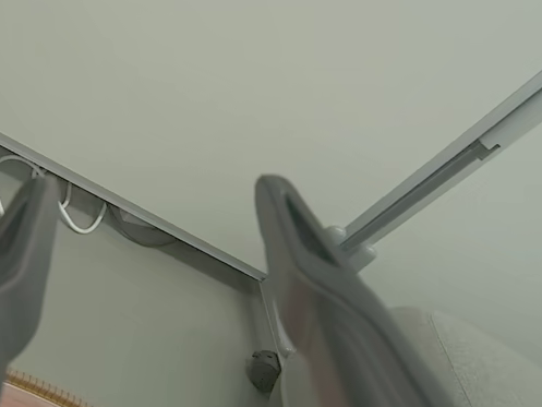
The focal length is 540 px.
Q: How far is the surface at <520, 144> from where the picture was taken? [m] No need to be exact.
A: 0.89 m.
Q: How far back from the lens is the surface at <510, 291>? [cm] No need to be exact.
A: 112 cm.
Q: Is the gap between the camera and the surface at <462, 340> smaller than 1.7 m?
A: Yes.
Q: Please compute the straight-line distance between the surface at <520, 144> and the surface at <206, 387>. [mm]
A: 609 mm.
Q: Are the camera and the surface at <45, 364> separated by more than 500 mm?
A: Yes.
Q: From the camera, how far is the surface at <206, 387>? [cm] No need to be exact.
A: 83 cm.
